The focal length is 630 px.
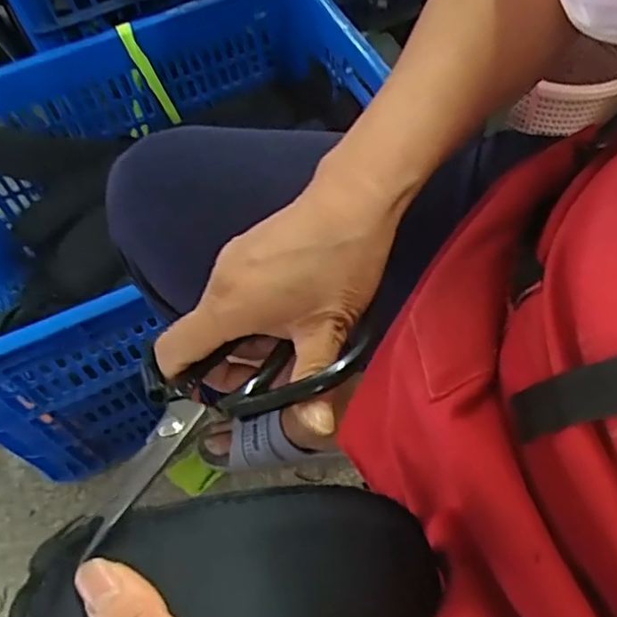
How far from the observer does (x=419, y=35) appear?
35.3cm

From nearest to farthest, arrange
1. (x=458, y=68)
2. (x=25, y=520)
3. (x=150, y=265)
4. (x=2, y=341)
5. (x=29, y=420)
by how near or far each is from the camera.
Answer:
(x=458, y=68) → (x=150, y=265) → (x=2, y=341) → (x=29, y=420) → (x=25, y=520)

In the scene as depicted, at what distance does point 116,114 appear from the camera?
879mm

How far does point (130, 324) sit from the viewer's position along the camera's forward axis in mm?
649

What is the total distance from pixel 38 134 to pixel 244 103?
27.4 centimetres

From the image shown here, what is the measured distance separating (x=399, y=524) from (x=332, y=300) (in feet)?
0.387

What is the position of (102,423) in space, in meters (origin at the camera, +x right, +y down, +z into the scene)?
(-0.244, 0.139, 0.755)

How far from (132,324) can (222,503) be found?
1.418 feet

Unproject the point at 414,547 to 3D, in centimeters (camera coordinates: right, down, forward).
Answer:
(5.6, 12.6, 31.9)

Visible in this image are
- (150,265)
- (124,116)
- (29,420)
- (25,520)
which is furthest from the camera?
(124,116)

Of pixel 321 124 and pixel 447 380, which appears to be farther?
pixel 321 124

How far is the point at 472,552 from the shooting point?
331 millimetres

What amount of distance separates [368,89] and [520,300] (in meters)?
0.570

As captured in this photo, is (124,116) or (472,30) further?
(124,116)

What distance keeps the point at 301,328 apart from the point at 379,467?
229 mm

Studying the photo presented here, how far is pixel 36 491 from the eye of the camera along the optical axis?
817 millimetres

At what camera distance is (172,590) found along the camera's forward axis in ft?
0.732

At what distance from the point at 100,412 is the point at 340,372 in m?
0.525

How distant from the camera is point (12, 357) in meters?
0.598

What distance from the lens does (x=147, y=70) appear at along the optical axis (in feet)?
2.832

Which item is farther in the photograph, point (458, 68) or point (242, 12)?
point (242, 12)

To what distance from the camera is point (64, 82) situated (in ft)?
2.718

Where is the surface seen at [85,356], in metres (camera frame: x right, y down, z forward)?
(-0.231, 0.052, 0.667)
